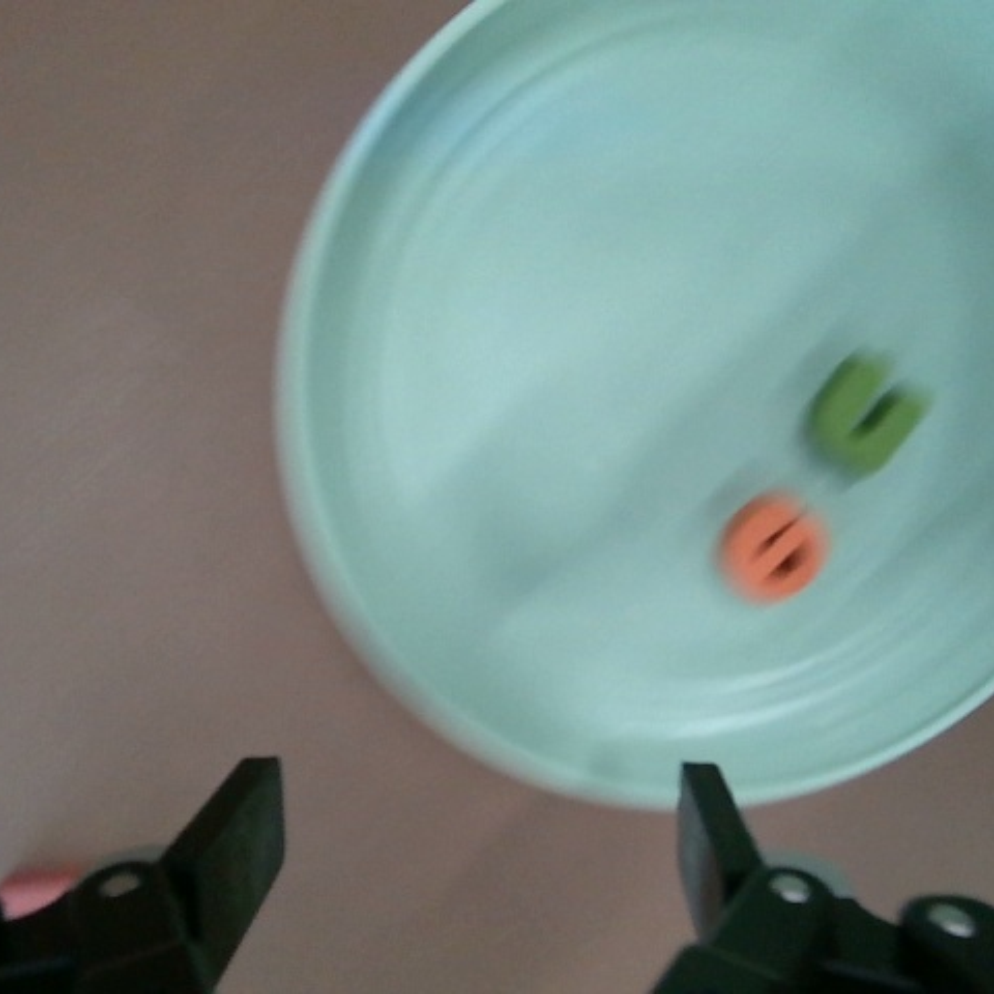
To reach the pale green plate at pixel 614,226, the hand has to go right.
